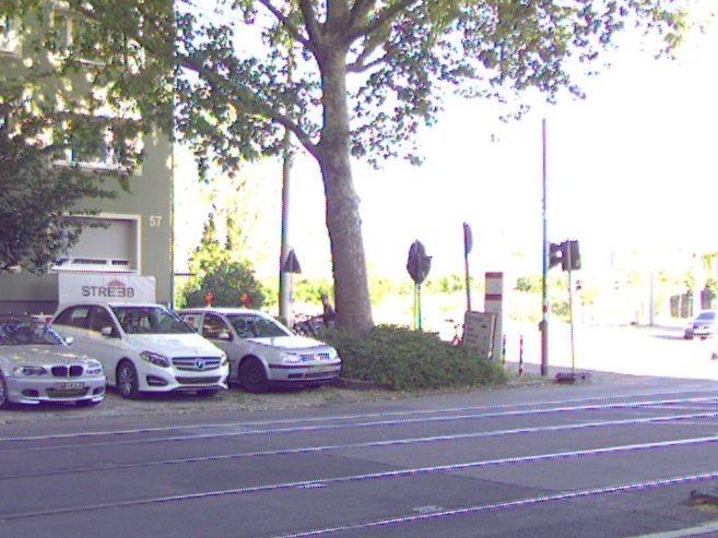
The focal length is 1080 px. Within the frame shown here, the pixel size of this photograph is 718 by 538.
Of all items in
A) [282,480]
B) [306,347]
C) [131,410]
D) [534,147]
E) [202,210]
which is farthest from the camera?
[202,210]

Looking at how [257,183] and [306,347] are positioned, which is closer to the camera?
[306,347]

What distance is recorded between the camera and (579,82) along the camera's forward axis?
90.8 ft

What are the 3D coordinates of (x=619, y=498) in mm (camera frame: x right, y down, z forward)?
(1803, 1589, 8280)

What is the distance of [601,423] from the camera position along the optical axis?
524 inches

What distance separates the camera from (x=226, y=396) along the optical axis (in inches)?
678

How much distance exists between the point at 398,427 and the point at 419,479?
395 centimetres

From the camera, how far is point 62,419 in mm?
12562

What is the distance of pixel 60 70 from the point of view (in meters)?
29.9

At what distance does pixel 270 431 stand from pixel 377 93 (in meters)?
16.7

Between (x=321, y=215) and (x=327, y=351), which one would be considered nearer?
(x=327, y=351)

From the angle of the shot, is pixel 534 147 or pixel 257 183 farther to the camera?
pixel 257 183

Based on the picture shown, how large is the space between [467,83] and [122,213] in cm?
1053

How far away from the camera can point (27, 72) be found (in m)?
29.1

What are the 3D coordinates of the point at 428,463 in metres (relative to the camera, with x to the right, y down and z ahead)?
(0.56, 1.60, 9.54)

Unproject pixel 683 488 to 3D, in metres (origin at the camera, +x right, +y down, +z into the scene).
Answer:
(2.28, 1.54, 8.49)

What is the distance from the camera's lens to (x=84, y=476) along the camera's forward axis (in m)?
8.18

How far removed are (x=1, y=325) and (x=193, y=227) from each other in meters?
54.5

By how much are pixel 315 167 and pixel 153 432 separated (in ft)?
42.4

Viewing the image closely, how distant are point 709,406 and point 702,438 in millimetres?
3996

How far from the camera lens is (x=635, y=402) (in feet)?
54.0

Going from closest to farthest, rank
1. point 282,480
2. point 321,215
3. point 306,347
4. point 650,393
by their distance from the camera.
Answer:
1. point 282,480
2. point 650,393
3. point 306,347
4. point 321,215

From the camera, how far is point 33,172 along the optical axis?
2454 centimetres
